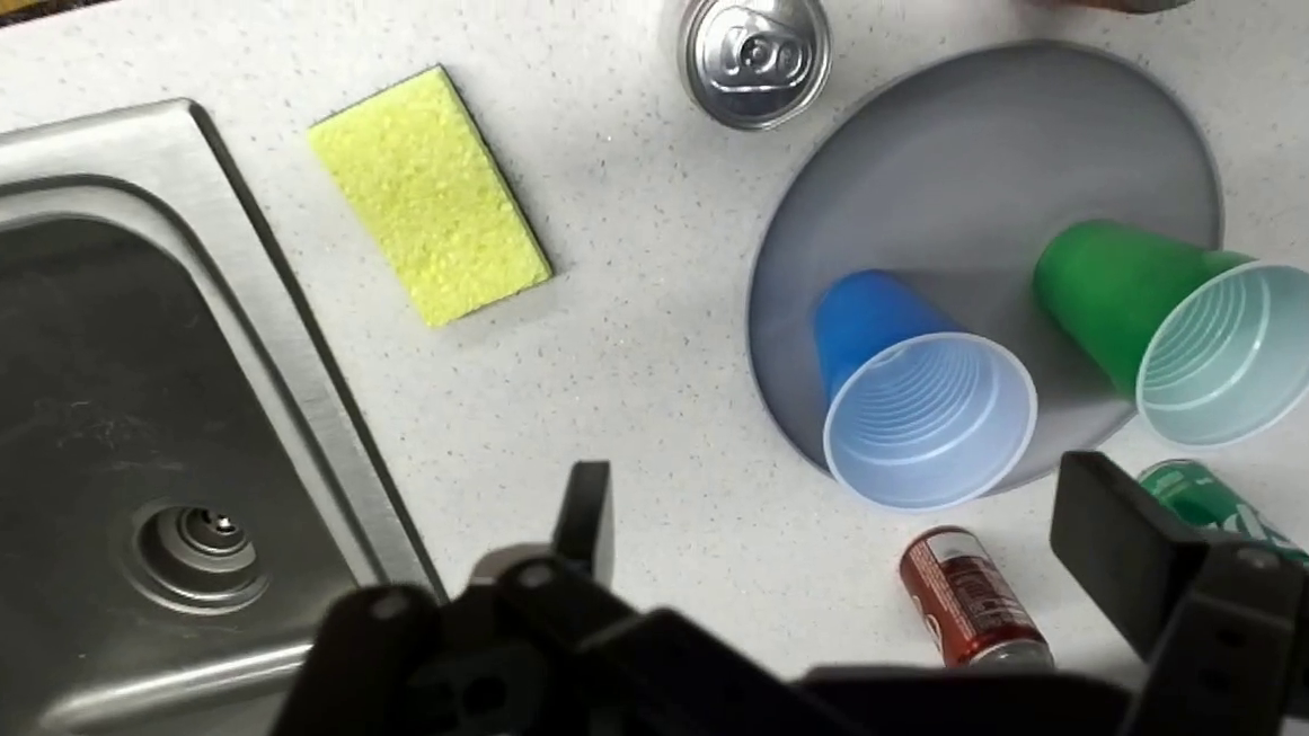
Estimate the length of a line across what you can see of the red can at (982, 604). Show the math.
True span ≈ 5.6 cm
Opposite edges: (934, 636), (1011, 586)
Apparent span = √((1011 - 934)² + (636 - 586)²) = 92 px
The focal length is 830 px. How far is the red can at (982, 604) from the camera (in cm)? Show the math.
Depth = focal length × true span / apparent span = 830 × 5.6 / 92 = 50.5 cm
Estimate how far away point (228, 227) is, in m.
0.408
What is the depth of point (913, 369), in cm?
40.8
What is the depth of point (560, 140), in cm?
40.3
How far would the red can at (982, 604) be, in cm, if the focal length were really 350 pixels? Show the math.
Depth = focal length × true span / apparent span = 350 × 5.6 / 92 = 21.3 cm
